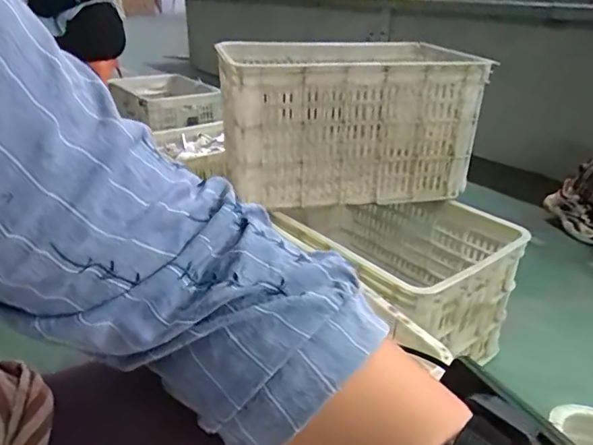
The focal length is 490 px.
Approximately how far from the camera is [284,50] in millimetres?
1120

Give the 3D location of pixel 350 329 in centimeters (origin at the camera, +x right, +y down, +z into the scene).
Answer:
(2.7, 5.4, 24.8)

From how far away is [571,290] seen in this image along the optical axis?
4.198 ft

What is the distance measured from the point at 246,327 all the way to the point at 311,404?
4.8cm

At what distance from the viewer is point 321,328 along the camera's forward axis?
0.244 meters

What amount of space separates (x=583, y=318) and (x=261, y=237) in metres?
1.163

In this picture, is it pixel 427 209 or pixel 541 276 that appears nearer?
pixel 427 209

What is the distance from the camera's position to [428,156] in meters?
0.975

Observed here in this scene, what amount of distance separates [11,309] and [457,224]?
0.923 meters

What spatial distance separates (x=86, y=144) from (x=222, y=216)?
0.079 meters

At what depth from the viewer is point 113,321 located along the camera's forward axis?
25.5 centimetres

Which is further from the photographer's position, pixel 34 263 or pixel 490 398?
pixel 490 398

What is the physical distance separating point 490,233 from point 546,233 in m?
0.662

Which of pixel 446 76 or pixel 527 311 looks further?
pixel 527 311

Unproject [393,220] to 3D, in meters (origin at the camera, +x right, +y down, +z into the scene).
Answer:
(0.233, -0.006, 1.179)

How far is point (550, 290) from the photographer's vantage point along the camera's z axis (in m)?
1.289

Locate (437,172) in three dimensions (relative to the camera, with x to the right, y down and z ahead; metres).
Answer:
(0.297, -0.106, 1.034)

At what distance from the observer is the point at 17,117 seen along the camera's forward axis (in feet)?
0.653

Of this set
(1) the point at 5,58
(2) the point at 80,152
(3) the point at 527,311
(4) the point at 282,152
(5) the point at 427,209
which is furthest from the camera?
(3) the point at 527,311

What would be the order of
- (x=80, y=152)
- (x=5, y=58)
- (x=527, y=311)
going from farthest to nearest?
(x=527, y=311)
(x=80, y=152)
(x=5, y=58)

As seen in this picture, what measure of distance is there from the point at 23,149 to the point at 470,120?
0.876 m

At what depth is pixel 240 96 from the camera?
2.845ft

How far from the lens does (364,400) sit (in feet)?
0.764
